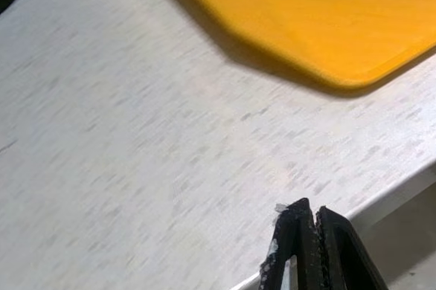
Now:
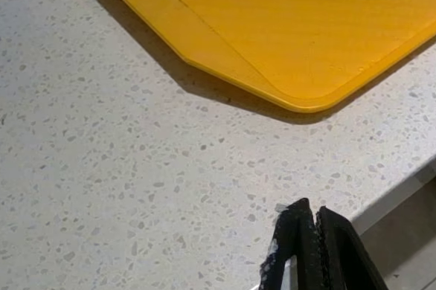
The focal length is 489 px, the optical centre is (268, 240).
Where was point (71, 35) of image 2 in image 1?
[122, 5]
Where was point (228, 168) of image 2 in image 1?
[269, 137]
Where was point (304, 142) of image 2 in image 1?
[345, 116]
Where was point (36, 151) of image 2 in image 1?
[86, 112]
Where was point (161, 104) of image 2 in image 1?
[206, 74]
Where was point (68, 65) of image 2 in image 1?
[117, 34]
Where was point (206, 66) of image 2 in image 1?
[254, 37]
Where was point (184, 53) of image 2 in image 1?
[234, 23]
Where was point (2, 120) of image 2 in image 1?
[54, 82]
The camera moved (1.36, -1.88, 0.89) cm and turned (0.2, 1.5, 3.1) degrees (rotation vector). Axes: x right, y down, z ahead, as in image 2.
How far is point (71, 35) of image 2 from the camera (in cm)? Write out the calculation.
Same point in image 1: (122, 5)
Lens distortion: small
With the camera's turn undone = (122, 5) rotated by (-0.2, -1.5, -3.1) degrees = (96, 14)
Disparity in x = 96 - 71 = 25 px
Pixels from centre = 96 - 268 = -172 px
Depth = (focal length · move right - pixels from centre · move ahead) / disparity = (489 · 1.36 - (-172) · 0.89) / 25 = (665.04 - (-153.08)) / 25 = 818.12 / 25 = 32.7 cm
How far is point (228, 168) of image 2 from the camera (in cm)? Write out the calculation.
Same point in image 1: (269, 137)
Lens distortion: small
With the camera's turn undone = (269, 137) rotated by (-0.2, -1.5, -3.1) degrees = (251, 139)
Disparity in y = 139 - 168 = -29 px
Pixels from centre = 139 - 240 = -101 px
Depth = (focal length · move down - pixels from centre · move ahead) / disparity = (489 · (-1.88) - (-101) · 0.89) / (-29) = (-919.32 - (-89.89)) / (-29) = -829.43 / (-29) = 28.6 cm
